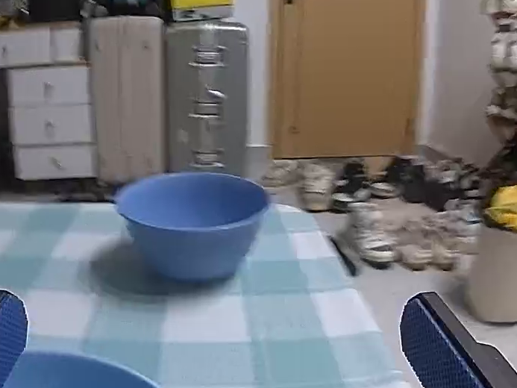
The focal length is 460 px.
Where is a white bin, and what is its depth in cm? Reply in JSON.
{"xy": [509, 263], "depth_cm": 95.0}
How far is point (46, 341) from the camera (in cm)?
36.9
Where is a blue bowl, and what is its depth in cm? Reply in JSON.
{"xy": [215, 206], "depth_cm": 55.1}
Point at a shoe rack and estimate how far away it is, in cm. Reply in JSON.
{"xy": [500, 121], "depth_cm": 149.8}
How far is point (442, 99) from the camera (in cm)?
234.6
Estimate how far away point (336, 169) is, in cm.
212.1
